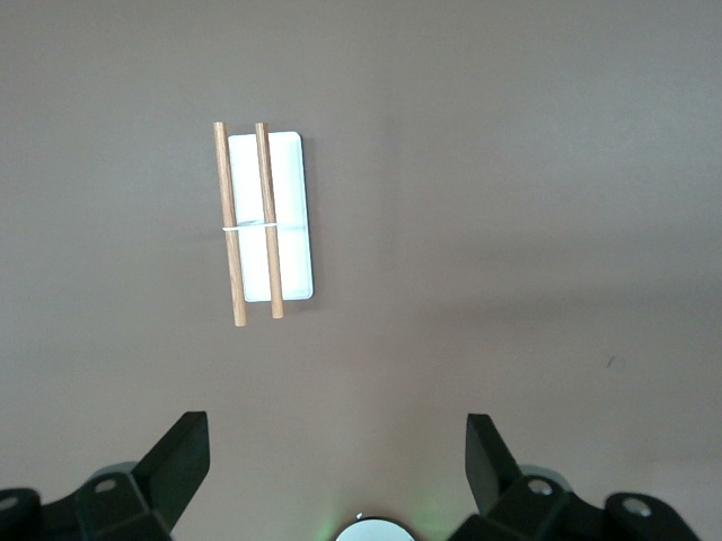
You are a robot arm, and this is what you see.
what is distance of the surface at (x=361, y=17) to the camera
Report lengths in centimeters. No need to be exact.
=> 60
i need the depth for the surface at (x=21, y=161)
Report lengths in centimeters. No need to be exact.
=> 64
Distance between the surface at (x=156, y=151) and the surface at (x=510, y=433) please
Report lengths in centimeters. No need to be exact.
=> 69
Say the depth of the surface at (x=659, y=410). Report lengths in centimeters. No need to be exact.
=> 67
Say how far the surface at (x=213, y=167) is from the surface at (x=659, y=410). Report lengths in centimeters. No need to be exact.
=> 77
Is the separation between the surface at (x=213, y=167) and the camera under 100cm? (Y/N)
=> Y
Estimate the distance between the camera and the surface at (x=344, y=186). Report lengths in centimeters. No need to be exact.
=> 63
